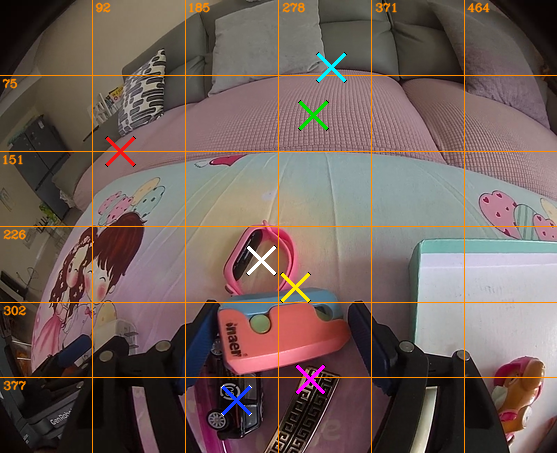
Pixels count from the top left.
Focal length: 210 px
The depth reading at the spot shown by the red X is 64 cm.
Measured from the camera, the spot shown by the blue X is 9 cm away.
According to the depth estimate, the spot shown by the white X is 16 cm from the camera.
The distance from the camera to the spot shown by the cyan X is 49 cm.
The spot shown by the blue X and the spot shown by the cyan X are 79 cm apart.
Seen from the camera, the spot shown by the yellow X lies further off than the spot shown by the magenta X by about 5 cm.
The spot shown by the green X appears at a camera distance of 29 cm.
